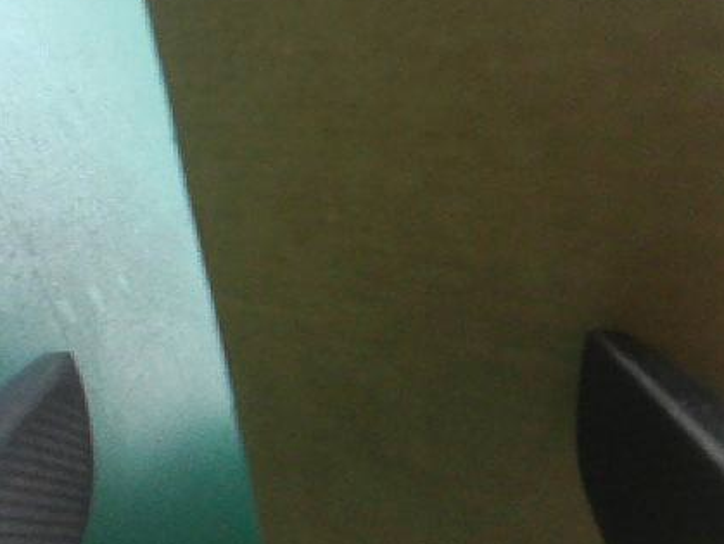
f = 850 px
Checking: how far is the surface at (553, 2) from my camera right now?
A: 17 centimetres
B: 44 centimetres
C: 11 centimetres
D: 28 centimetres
C

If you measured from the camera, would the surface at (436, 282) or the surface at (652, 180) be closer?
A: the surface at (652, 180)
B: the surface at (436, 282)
A

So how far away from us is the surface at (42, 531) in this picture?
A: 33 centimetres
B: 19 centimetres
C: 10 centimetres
C

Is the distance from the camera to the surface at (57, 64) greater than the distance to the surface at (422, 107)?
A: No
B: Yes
B

